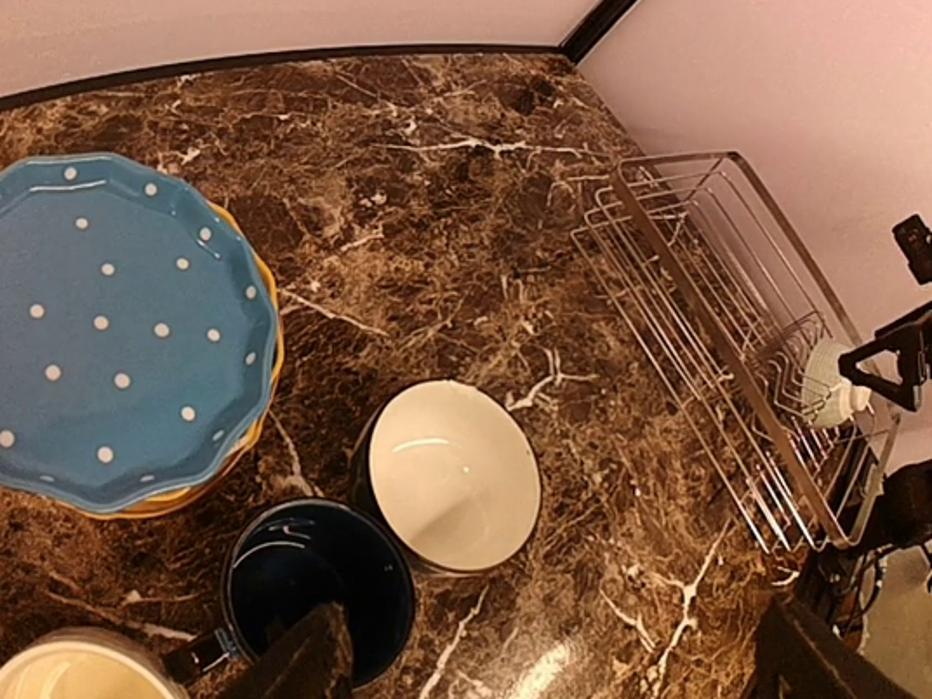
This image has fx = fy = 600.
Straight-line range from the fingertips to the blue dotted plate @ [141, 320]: 26.6 cm.
